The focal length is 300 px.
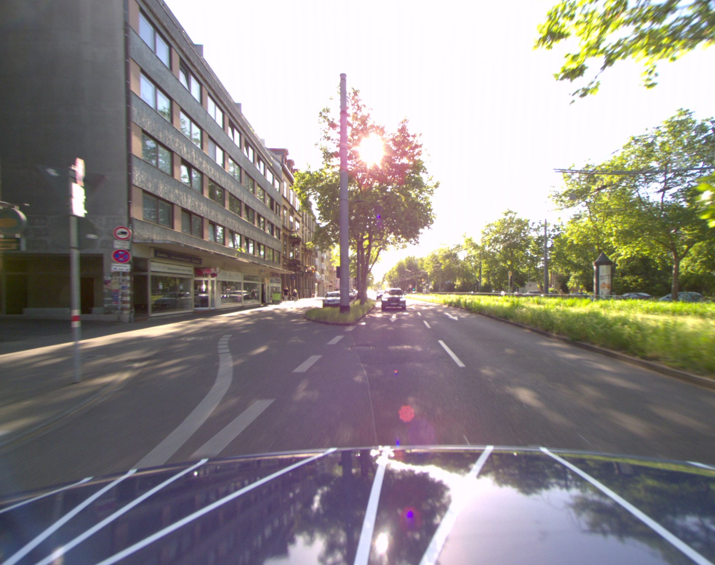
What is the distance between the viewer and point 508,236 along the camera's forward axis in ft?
168

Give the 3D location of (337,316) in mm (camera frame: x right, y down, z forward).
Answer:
(-866, 1675, 14854)

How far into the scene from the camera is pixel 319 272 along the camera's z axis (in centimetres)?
6413

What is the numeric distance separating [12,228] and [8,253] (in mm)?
685

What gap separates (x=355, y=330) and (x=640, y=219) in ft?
90.8

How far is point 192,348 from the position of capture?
9.47m

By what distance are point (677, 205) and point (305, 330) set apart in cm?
3027

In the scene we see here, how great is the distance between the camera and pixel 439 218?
2321 centimetres

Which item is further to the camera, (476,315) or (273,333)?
(476,315)

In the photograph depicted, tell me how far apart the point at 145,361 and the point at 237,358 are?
233cm

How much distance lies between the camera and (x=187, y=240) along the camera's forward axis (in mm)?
18509

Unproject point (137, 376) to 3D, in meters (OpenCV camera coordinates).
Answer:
(-4.46, 1.95, 6.67)

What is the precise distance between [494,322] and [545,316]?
6.42 ft

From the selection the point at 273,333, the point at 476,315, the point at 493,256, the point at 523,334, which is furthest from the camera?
the point at 493,256

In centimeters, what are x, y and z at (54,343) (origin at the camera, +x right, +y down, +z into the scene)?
(-911, 189, 1018)

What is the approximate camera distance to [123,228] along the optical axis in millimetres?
14122

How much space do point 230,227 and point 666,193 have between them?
36547 millimetres

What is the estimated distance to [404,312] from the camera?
51.2 ft

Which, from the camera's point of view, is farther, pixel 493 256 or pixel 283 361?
pixel 493 256

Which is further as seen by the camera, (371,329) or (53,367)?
(371,329)

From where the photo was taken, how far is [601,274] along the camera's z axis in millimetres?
28288

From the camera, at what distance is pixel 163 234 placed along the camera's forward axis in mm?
16416

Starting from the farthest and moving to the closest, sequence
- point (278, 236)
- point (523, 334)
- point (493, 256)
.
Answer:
point (493, 256)
point (278, 236)
point (523, 334)
